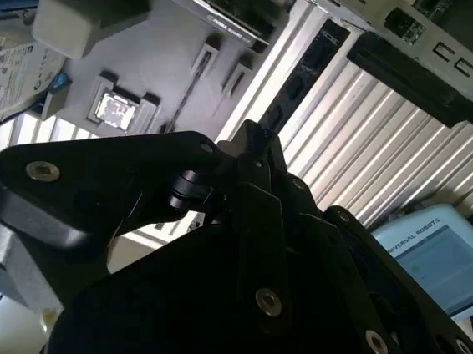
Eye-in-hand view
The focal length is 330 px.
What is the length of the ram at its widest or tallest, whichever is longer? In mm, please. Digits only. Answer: 50
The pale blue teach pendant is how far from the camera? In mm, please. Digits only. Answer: 426
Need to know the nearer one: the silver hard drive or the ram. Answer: ram
